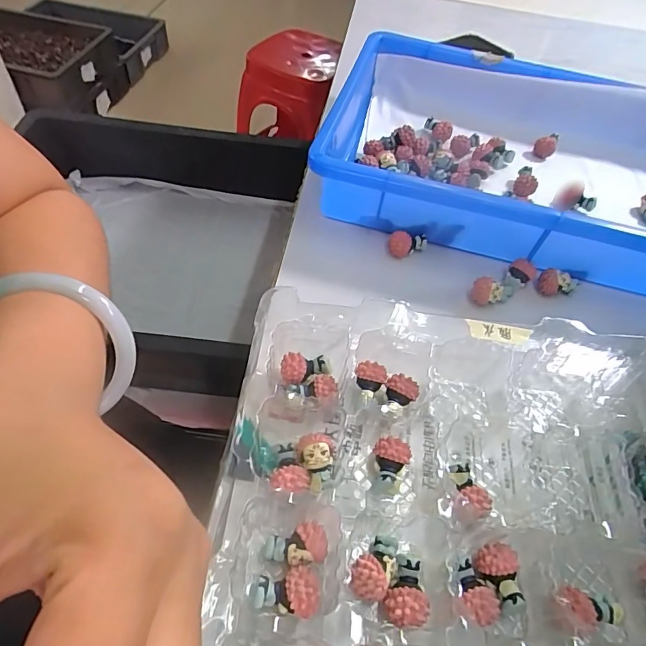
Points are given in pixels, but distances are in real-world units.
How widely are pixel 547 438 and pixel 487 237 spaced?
0.155 meters

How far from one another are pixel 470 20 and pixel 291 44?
2.560 ft

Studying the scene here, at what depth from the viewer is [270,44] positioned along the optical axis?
1.376 m

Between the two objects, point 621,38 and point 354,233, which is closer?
point 354,233

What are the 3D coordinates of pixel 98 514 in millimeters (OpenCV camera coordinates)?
(-44, 37, 89)

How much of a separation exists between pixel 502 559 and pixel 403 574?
4.8 centimetres

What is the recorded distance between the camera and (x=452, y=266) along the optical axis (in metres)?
0.362

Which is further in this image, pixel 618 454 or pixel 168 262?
pixel 168 262

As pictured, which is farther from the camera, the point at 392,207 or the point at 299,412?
the point at 392,207

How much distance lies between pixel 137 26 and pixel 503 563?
8.970 ft

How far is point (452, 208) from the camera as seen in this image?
330mm

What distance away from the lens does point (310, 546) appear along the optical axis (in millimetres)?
210

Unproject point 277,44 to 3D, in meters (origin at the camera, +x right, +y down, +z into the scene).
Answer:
(-0.137, -0.829, 1.352)

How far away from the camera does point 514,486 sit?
0.259 metres

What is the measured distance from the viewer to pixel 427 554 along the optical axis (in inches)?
9.07

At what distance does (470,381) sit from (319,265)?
13.9 centimetres

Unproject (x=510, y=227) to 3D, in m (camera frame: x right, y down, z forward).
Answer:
(0.136, -0.070, 0.331)

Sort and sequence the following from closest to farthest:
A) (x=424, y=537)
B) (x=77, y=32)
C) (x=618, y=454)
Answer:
1. (x=424, y=537)
2. (x=618, y=454)
3. (x=77, y=32)

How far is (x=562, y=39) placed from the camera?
67.1 centimetres

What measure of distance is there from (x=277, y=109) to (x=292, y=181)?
0.633m

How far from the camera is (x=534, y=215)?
31.8 cm

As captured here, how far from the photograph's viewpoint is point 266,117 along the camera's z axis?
1332 mm

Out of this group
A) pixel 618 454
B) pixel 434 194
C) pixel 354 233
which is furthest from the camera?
pixel 354 233
